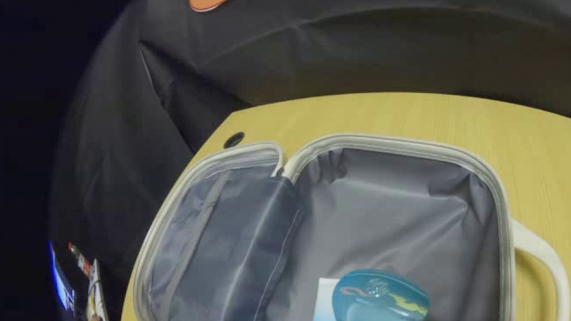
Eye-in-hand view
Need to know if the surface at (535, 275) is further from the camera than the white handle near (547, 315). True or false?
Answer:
True
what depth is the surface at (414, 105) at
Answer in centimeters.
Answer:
49.1 cm
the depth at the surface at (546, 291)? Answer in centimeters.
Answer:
16.1 cm
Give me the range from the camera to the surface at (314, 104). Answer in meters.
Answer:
0.627 m
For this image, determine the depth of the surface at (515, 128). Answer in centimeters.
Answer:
35.2 cm
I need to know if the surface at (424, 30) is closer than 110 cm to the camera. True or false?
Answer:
True
